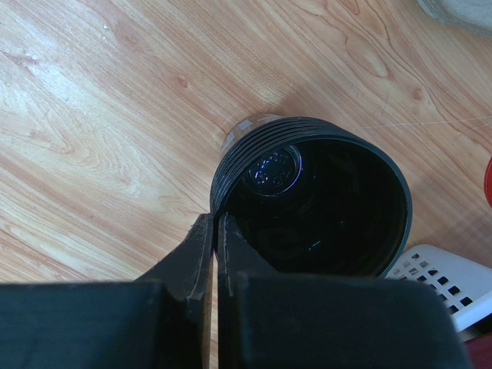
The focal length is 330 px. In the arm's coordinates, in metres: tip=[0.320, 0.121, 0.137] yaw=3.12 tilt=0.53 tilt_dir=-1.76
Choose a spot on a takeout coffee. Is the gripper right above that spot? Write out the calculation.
Takeout coffee: at (345, 223)
Going straight down, the gripper lands at: (200, 151)
Error right in the picture ≈ 0.073 m
Error up in the picture ≈ -0.015 m
Picture right, in the arm's axes = (cos(yaw), sin(yaw)) = (cos(3.12), sin(3.12)) = (-1.000, 0.022)
Picture up, in the arm's axes = (-sin(yaw), cos(yaw)) = (-0.022, -1.000)
Move = error right * picture right + error up * picture up = 0.073 * (-1.000, 0.022) + (-0.015) * (-0.022, -1.000) = (-0.073, 0.017) m
New position = tip + move = (0.320, 0.121) + (-0.073, 0.017) = (0.247, 0.138) m
Length of the move = sqrt((-0.073)^2 + 0.017^2) = 0.075 m
Lined up (within 0.02 m)? 0.075 >= 0.02, so no
